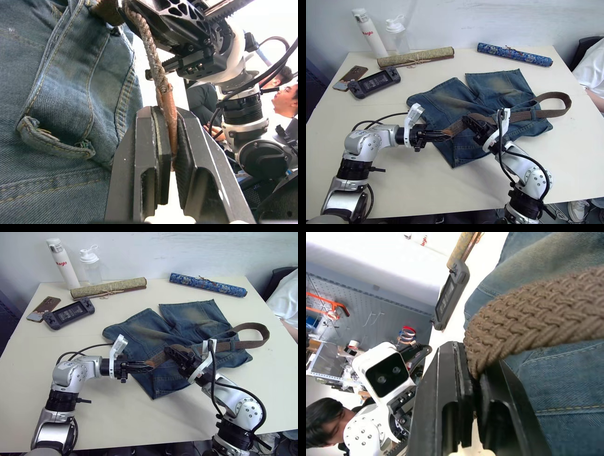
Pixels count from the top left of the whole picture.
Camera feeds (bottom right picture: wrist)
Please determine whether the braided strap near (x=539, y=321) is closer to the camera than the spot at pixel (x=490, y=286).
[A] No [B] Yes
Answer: [B]
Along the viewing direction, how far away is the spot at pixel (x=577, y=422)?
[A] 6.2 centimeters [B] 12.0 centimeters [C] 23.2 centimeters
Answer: [B]
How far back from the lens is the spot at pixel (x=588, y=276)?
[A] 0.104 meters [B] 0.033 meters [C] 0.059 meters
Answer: [C]
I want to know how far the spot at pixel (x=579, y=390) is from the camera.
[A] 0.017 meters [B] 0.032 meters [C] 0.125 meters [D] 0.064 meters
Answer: [C]
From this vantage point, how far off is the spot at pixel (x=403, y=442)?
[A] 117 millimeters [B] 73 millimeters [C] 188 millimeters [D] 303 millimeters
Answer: [C]
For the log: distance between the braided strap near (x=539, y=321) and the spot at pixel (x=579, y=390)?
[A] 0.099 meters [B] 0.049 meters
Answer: [A]
